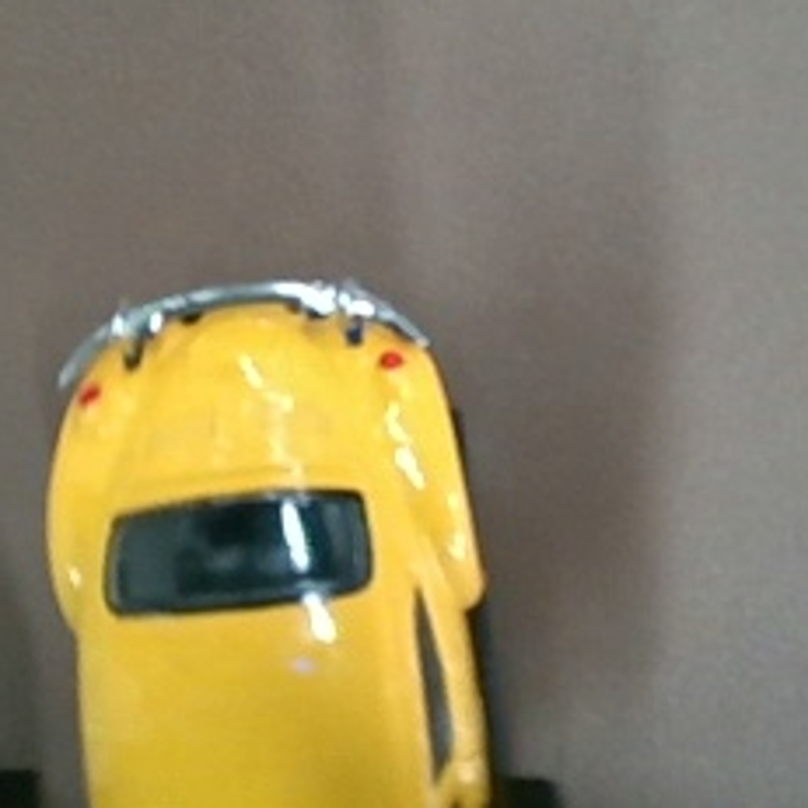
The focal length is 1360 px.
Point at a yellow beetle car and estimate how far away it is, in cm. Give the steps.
Location: (264, 543)
Edges: (90, 771), (480, 709)
Size in pixels = sqrt((480 - 90)**2 + (771 - 709)**2) = 395 px
Real size ~ 3.8 cm
Depth = focal length * real size / size in pixels = 1360 * 3.8 / 395 = 13.1 cm
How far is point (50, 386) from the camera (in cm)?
15.8
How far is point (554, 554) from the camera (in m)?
0.159
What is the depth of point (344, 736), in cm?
12.5
